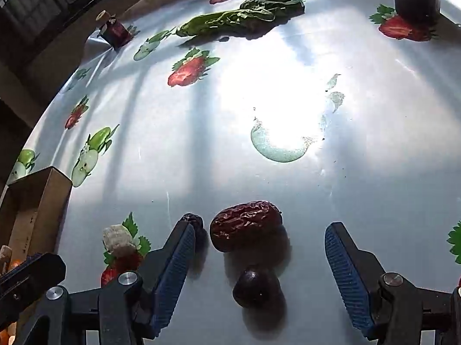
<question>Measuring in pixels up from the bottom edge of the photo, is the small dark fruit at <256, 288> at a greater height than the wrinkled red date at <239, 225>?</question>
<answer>No</answer>
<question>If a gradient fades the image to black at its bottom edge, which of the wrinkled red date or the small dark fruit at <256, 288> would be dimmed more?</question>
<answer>The small dark fruit</answer>
